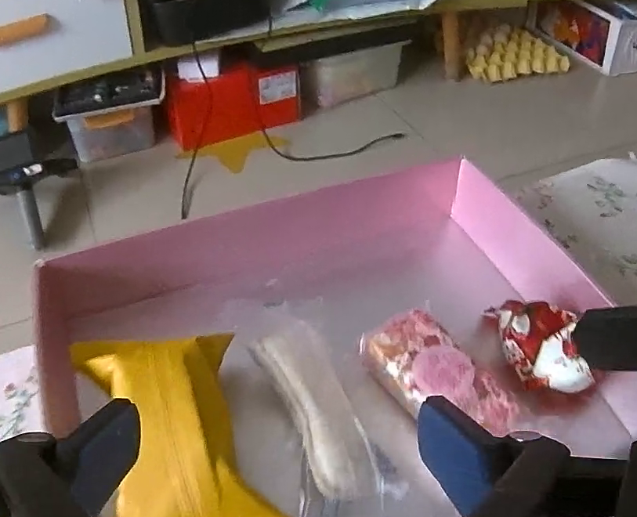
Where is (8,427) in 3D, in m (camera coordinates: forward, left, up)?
(0.249, 0.151, -0.083)

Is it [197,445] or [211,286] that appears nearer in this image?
[197,445]

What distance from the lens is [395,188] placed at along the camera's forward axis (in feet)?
1.089

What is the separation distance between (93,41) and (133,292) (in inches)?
25.51

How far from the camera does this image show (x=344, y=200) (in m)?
0.321

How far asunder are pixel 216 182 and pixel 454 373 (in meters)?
0.744

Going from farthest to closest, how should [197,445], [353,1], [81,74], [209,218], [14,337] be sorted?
[353,1] > [81,74] > [14,337] > [209,218] > [197,445]

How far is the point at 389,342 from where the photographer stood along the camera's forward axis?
0.258 m

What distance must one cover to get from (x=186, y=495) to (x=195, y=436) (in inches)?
0.86

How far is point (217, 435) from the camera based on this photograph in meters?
0.208

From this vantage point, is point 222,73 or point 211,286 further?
point 222,73

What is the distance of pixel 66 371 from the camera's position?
248 mm

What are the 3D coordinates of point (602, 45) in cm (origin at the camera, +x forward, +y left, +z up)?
(126.4, -71.0, 52.6)

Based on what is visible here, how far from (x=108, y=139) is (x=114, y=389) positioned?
822mm

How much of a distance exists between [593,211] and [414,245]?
142mm

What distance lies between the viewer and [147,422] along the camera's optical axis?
0.203m

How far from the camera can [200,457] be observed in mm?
195

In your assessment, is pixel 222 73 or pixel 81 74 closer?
pixel 81 74

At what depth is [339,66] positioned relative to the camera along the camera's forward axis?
1.047 meters

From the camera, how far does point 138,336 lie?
11.28 inches

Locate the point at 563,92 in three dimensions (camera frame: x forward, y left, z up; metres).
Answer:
(1.204, -0.557, 0.373)

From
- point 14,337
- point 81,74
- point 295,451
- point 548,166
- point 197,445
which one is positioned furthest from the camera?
point 548,166

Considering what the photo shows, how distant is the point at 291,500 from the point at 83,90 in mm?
828
